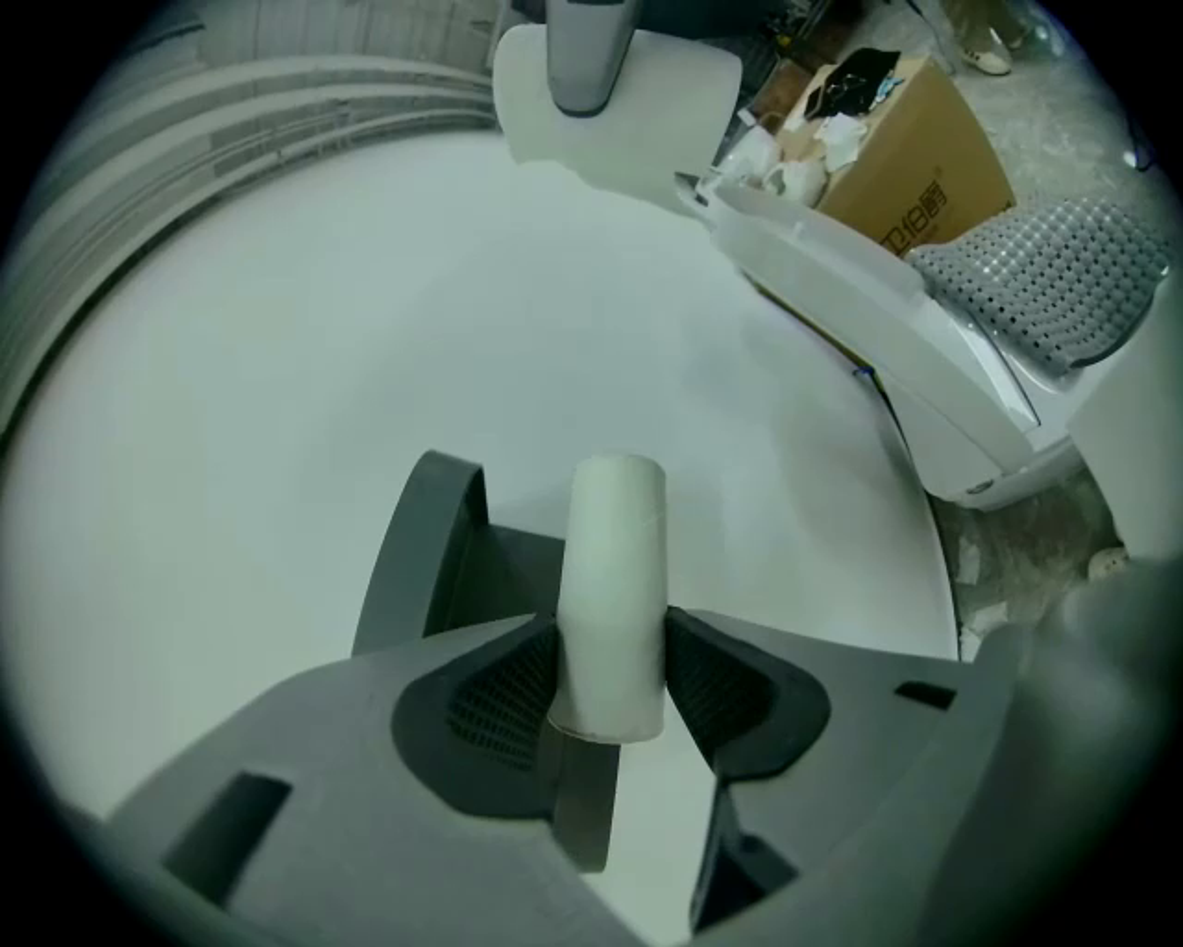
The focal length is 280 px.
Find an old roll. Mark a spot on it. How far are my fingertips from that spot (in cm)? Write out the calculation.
Where the fingertips would meet: at (615, 602), depth ~ 11.0 cm
Old roll: at (614, 592), depth ~ 9.0 cm
Forward = object depth - fingertip depth = 9.0 - 11.0 = -2.0 cm
Right of the fingertips ~ -0.2 cm
Down from the fingertips ~ -1.3 cm
Straight-line distance = sqrt(forward**2 + right**2 + down**2) = sqrt((-2.0)**2 + (-0.2)**2 + (-1.3)**2) = 2.4 cm
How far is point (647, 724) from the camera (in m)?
0.079
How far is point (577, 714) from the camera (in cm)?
7.9
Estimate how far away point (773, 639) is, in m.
0.061
